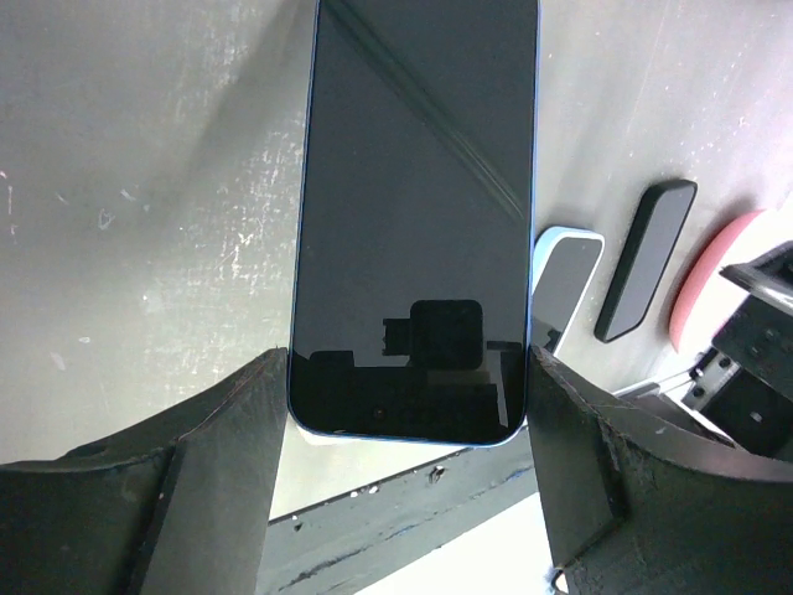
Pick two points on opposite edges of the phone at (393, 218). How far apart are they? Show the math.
Real size ≈ 6.7 cm
Endpoints: (301, 216), (530, 223)
Size in the image = √((530 - 301)² + (223 - 216)²) = 229 px
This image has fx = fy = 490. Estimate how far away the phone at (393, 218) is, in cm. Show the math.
Distance from the camera = focal length · real size / size in the image = 490 · 6.7 / 229 = 14.3 cm
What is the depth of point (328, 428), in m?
0.140
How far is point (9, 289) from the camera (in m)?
0.145
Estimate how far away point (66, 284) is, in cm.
15.4
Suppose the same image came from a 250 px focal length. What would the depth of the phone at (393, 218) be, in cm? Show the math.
Distance from the camera = focal length · real size / size in the image = 250 · 6.7 / 229 = 7.3 cm
